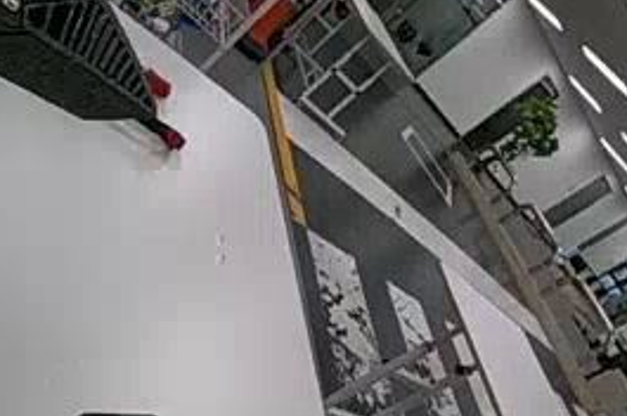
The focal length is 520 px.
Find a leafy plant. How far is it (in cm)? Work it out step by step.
Location: (531, 140)
Opposite edges: (529, 98), (529, 154)
Apparent span = 154 - 98 = 56 px
Physical span ≈ 81.9 cm
Distance = focal length * physical span / apparent span = 520 * 81.9 / 56 = 760.5 cm
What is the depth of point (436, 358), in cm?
309.0
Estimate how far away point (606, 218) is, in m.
8.055
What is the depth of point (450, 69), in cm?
737.5
